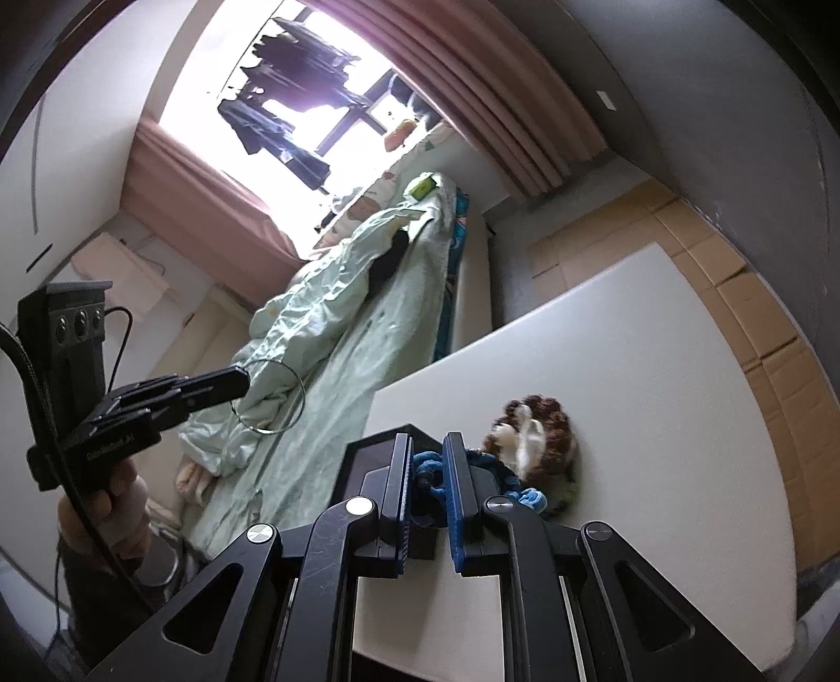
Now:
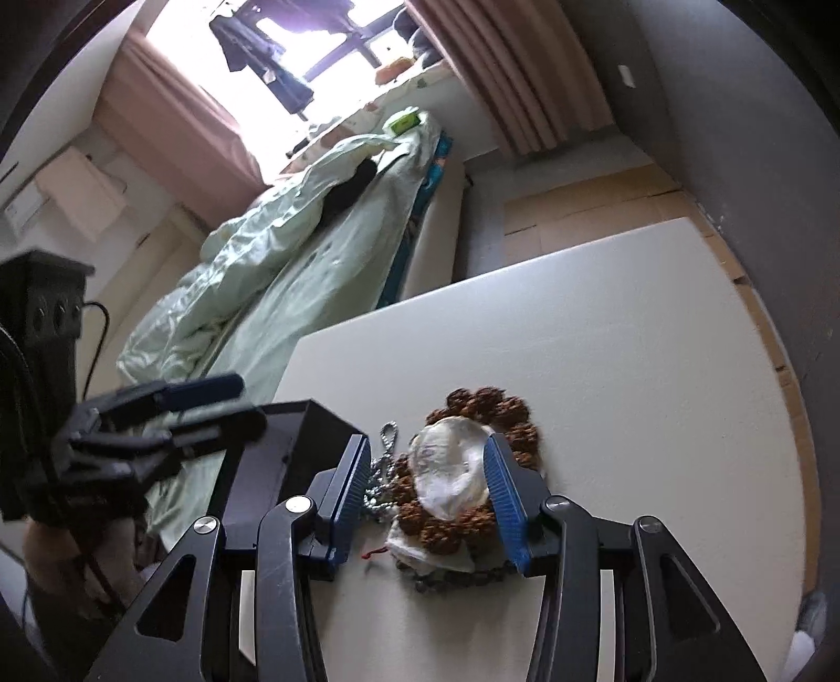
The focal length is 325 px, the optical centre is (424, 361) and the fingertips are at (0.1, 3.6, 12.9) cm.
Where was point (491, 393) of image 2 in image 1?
[533, 400]
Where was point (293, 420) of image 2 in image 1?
[384, 448]
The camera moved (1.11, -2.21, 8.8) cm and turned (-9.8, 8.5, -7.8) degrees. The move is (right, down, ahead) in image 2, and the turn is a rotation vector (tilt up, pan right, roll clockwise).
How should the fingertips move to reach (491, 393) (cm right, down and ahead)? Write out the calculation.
In image 1: (533, 400)
Lens distortion: small
With the camera's turn undone = (533, 400) rotated by (9.8, -8.5, 7.8) degrees = (479, 354)
Disparity in y = 354 − 393 = -39 px
Pixels from centre = 354 − 361 = -7 px
Depth = (focal length × move down − pixels from centre × move ahead) ÷ disparity = (325 × (-2.21) − (-7) × 8.8) ÷ (-39) = (-718.25 − (-61.6)) ÷ (-39) = -656.65 ÷ (-39) = 16.8 cm
Right of the camera = (x − centre x) × depth ÷ focal length = (491 − 424) × 16.8 ÷ 325 = 3.5 cm
Down from the camera = (y − centre y) × depth ÷ focal length = (393 − 361) × 16.8 ÷ 325 = 1.7 cm
From the fingertips = (right, down, depth) − fingertips = (3.5, 1.7, 16.8) − (0.1, 3.6, 12.9) = (3.4, -1.9, 3.9) cm
Between the fingers? no
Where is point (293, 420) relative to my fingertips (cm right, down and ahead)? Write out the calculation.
In image 1: (384, 448)
Lens distortion: too large to triangulate
Depth ≈ 19.7 cm
Right of the camera ≈ -8.6 cm
Down from the camera ≈ 3.8 cm
From the fingertips = (right, down, depth) − fingertips = (-8.6, 3.8, 19.7) − (0.1, 3.6, 12.9) = (-8.7, 0.2, 6.8) cm
Between the fingers? no
